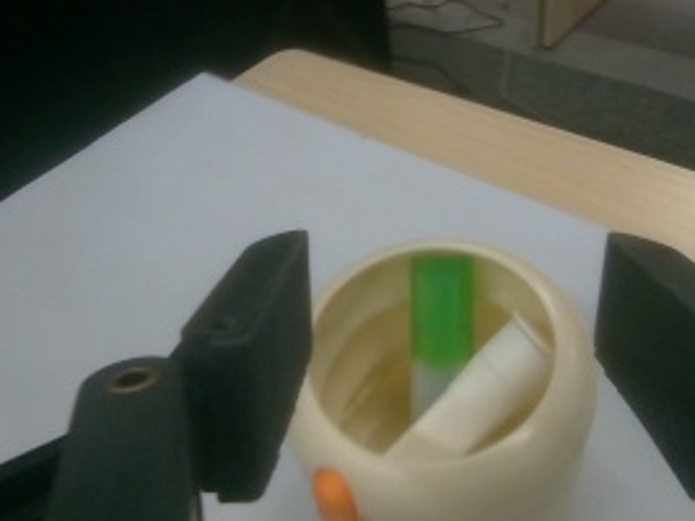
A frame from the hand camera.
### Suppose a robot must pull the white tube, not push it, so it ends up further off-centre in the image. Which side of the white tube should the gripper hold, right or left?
Right.

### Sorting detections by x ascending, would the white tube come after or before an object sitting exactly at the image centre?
After.

